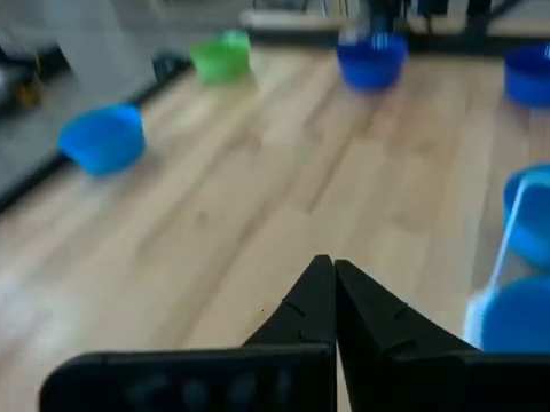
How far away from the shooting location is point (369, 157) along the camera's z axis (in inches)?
19.14

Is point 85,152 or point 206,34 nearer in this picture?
point 85,152

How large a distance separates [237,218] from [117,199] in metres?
0.180

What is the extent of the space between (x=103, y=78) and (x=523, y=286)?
3.319 metres

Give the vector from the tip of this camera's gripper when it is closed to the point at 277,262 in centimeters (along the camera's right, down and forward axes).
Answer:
(-1.5, 3.9, 28.1)

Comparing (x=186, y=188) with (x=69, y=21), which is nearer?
(x=186, y=188)

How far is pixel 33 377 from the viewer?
34.7cm

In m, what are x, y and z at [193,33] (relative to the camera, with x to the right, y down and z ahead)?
(-0.727, -1.545, 3.386)

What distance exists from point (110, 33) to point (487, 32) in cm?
393.9

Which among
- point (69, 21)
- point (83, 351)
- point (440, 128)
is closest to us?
point (83, 351)

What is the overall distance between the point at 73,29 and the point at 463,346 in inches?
188.51

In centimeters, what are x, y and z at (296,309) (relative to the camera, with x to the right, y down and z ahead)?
(0.4, 2.0, 7.2)

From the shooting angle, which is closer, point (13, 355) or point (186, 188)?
point (13, 355)

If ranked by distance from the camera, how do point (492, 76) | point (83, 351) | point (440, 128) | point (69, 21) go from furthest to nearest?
point (69, 21), point (492, 76), point (440, 128), point (83, 351)

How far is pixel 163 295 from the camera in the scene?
1.263 ft

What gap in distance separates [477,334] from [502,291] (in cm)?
4.6

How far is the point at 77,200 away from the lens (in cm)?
52.6

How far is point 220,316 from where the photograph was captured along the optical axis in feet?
1.168

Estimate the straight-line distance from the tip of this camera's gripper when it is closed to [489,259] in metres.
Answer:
0.305

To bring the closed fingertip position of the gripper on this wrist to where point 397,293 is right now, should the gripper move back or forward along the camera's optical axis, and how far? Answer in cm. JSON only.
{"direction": "forward", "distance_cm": 22.9}

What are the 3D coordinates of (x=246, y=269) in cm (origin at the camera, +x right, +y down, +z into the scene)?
(-2.8, 6.6, 38.9)

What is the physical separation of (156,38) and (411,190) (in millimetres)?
3603

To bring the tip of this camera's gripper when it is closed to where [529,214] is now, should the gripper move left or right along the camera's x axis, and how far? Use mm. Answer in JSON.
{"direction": "right", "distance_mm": 245}

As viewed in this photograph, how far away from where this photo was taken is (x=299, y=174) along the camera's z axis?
0.485 m

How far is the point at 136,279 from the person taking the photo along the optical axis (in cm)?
40.6

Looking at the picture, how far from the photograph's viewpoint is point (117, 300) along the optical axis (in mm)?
392

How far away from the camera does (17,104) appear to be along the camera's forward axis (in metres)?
2.882
